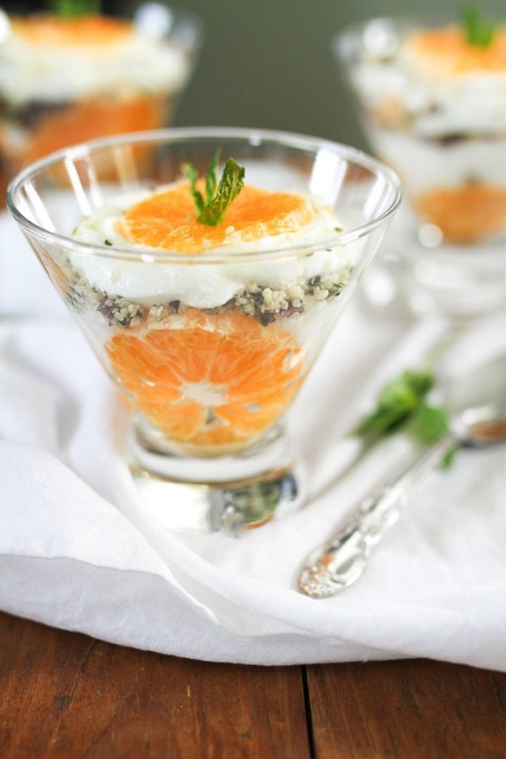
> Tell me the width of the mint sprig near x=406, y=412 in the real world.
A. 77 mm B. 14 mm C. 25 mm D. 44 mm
C
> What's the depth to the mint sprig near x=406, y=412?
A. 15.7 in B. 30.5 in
A
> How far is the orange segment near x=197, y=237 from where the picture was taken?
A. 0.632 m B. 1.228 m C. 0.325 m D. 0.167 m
C
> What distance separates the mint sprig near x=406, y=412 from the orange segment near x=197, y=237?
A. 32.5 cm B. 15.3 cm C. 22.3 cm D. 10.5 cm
D
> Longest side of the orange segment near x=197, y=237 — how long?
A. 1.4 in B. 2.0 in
B
